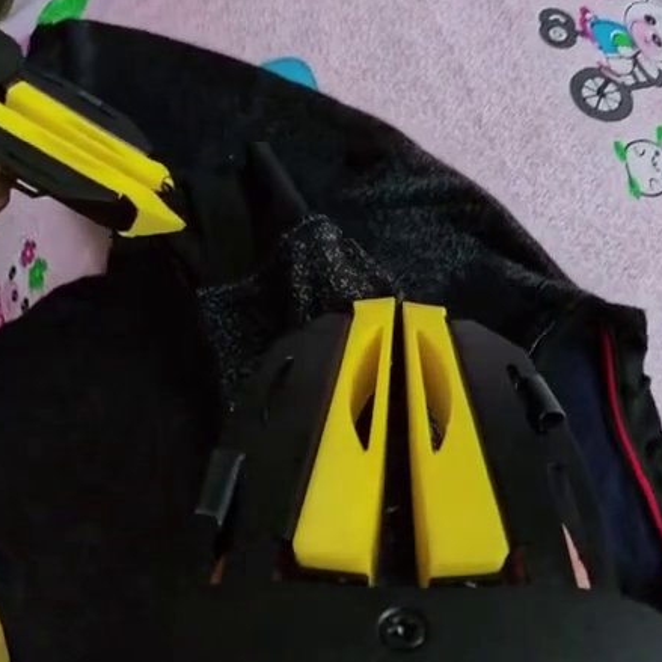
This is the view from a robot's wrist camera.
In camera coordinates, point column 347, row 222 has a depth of 30.5 centimeters.
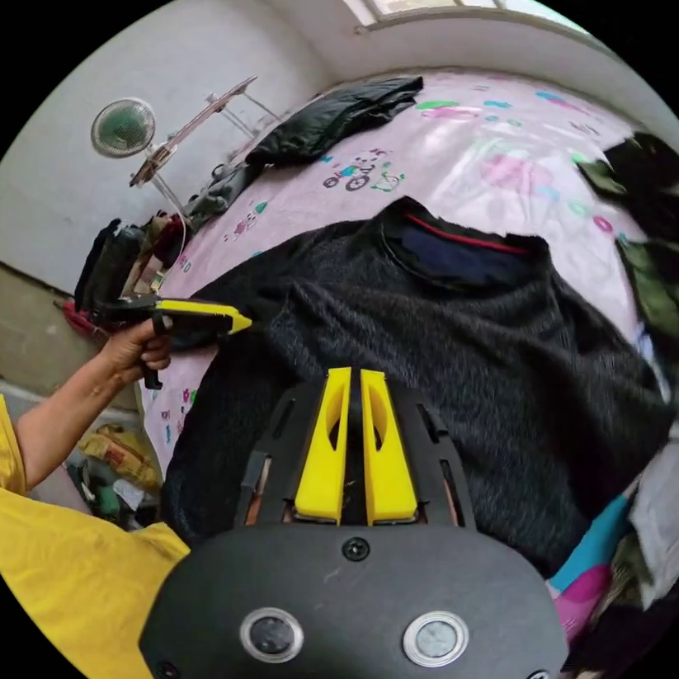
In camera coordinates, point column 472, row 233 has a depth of 28.7 centimeters.
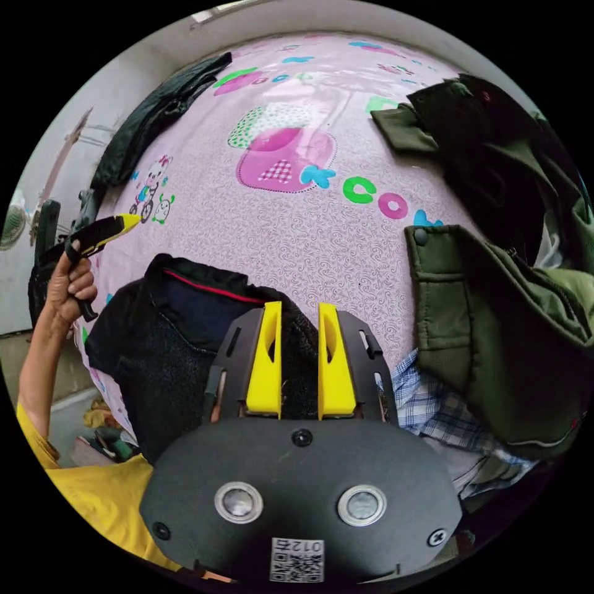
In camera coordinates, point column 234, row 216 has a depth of 22.7 centimeters.
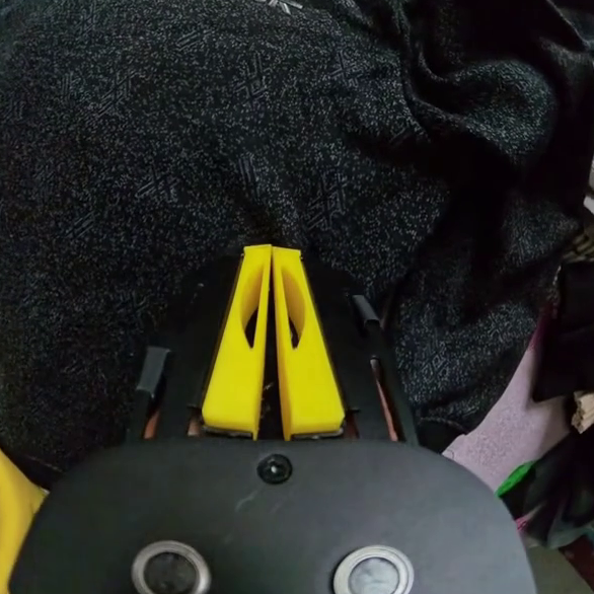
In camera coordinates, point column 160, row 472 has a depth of 4.7 centimeters.
